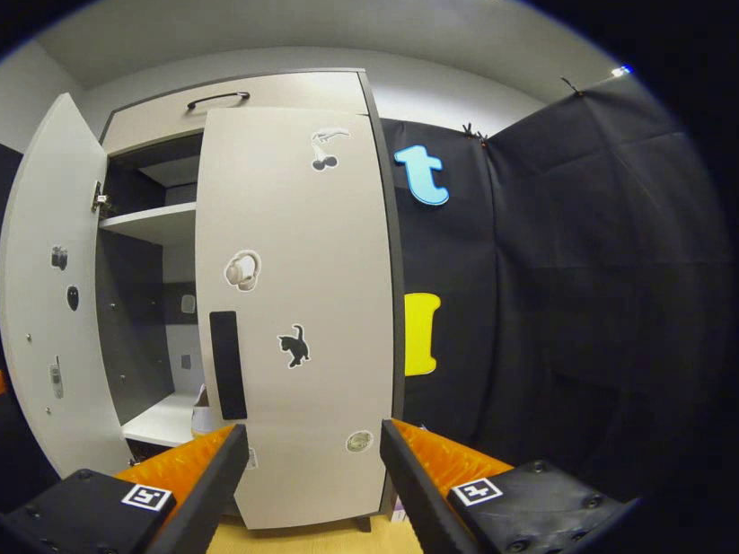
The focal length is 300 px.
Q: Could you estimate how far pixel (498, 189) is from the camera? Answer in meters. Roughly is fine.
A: 1.15 meters
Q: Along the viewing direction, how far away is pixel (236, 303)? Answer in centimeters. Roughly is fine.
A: 33 centimeters
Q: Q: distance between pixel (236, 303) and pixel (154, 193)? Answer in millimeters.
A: 498 millimeters
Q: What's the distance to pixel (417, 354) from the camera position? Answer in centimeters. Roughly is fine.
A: 99 centimeters
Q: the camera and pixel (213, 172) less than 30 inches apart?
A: Yes
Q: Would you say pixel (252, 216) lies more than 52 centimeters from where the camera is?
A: No
